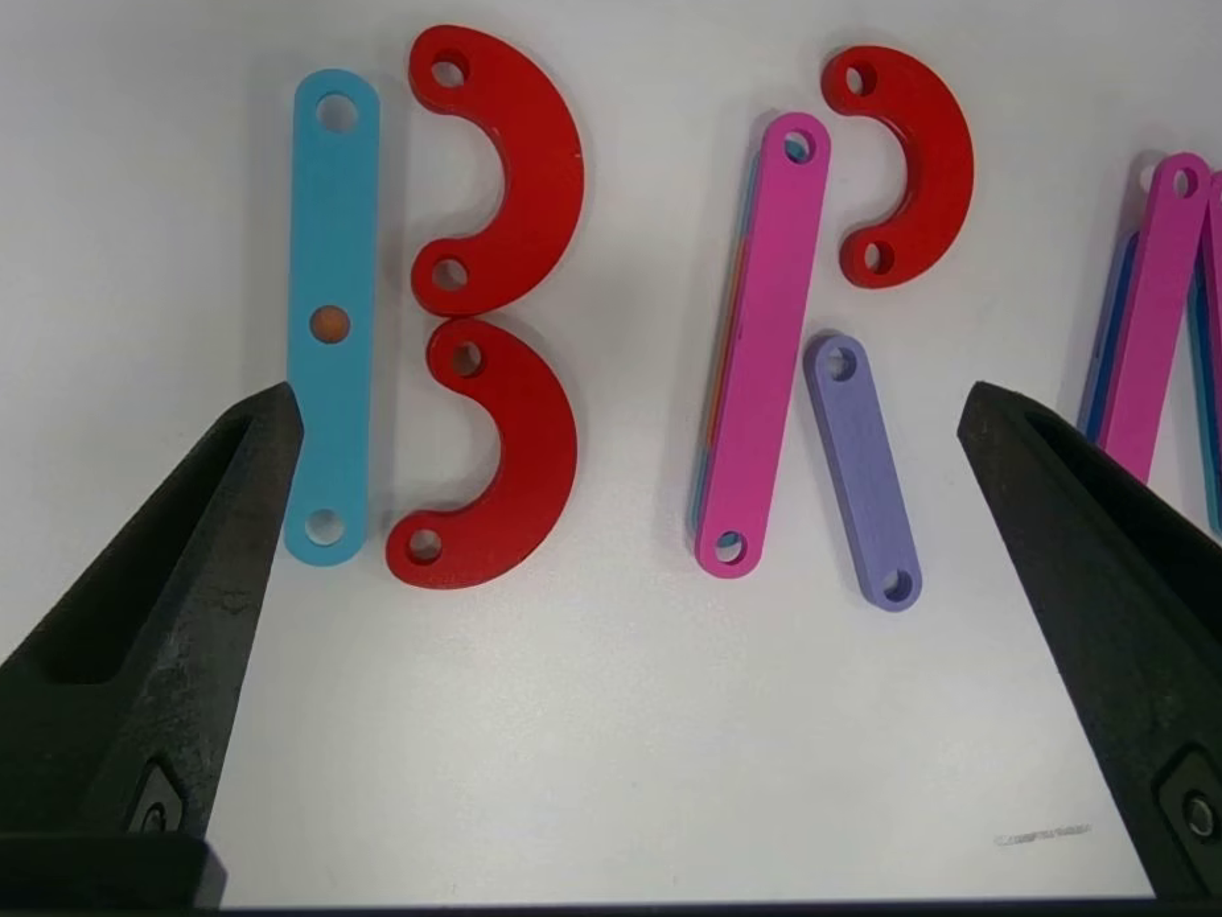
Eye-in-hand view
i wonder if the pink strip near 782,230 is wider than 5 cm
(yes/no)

No.

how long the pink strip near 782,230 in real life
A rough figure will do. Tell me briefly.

Around 13 cm, longest side.

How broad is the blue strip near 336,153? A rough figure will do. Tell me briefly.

My estimate is 2 cm.

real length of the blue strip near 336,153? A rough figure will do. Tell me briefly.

Maybe 12 cm.

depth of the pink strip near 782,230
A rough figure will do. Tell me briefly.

24 cm.

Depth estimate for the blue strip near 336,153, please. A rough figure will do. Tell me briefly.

It's 20 cm away.

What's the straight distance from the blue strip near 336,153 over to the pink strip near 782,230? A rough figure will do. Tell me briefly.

Around 12 cm.

